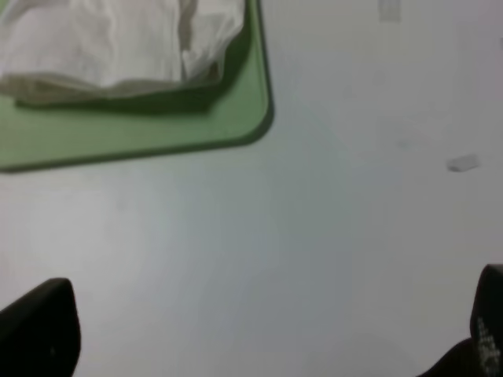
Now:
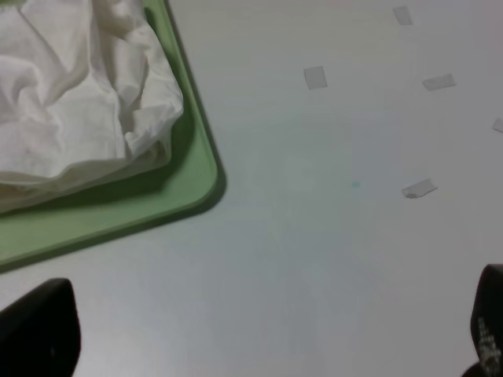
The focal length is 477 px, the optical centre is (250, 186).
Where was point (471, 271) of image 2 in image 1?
[489, 255]
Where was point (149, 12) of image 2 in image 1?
out of view
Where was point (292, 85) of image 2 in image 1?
[363, 13]
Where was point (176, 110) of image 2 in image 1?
[236, 24]
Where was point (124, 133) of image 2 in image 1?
[181, 50]
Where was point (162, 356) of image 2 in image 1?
[193, 277]
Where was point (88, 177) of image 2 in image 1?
[139, 90]
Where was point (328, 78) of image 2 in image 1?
[404, 12]
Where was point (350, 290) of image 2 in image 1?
[374, 251]
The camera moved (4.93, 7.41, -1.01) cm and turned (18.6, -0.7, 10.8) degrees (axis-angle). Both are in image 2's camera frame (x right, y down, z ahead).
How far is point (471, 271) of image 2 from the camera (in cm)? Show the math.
Same point in image 1: (489, 255)
Lens distortion: small
Without the rotation = (489, 255) rotated by (-18.6, 0.7, -10.8) degrees = (544, 373)
Disparity in y = 373 - 271 = 102 px
Pixels from centre = 373 - 186 = 187 px
Depth = (focal length * move down - pixels from centre * move ahead) / disparity = (477 * 7.41 - 187 * (-1.01)) / 102 = (3534.57 - (-188.87)) / 102 = 3723.44 / 102 = 36.5 cm
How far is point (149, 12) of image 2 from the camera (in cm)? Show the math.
Same point in image 1: out of view, so can't triangulate
Depth by eye ~ 55.6 cm
